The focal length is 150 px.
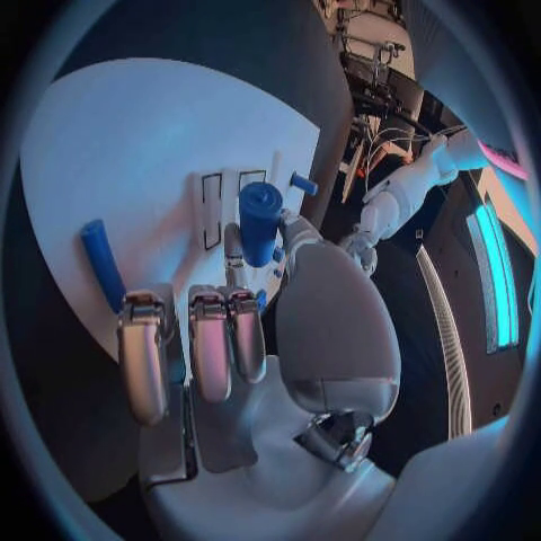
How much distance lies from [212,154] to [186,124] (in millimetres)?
32

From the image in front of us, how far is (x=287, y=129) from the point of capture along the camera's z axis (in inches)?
6.82

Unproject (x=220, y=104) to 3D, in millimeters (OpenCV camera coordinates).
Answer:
(-37, -105, 89)

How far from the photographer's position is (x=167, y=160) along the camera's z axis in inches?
3.14

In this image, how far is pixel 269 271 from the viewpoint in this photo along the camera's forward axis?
0.342 m

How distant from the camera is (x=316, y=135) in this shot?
0.254 meters

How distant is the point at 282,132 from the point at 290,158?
47mm

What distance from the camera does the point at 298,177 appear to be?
22.2 cm

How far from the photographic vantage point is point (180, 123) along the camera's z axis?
0.074 metres

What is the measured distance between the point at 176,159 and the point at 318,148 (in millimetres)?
318

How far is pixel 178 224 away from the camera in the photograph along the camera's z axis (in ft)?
0.361

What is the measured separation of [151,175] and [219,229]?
73mm

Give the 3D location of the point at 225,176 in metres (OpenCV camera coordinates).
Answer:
(-0.035, -0.066, 0.120)

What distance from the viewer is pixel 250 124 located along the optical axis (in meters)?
0.124

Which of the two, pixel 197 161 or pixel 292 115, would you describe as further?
pixel 292 115

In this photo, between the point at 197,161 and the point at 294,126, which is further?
the point at 294,126

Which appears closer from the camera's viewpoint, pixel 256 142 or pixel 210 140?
pixel 210 140

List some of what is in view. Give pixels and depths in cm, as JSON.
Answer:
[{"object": "short blue peg", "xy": [302, 184], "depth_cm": 22.1}]
